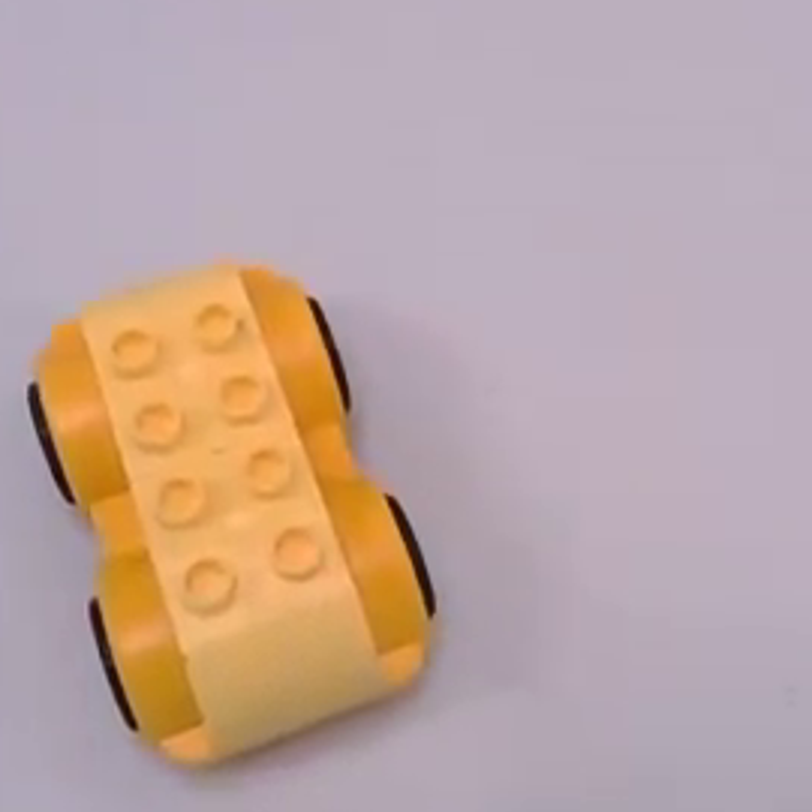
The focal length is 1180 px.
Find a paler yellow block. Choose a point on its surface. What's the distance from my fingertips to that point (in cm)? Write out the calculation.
Where the fingertips would meet: pixel (496, 795), depth ~ 9.5 cm
Paler yellow block: pixel (266, 605), depth ~ 20.2 cm
Forward = object depth - fingertip depth = 20.2 - 9.5 = 10.7 cm
Right of the fingertips ~ -3.9 cm
Down from the fingertips ~ 0.7 cm
Total distance = sqrt(forward**2 + right**2 + down**2) = sqrt(10.7**2 + (-3.9)**2 + 0.7**2) = 11.4 cm
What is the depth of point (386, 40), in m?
0.31
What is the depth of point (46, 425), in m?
0.22
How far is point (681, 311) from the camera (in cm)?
28.0
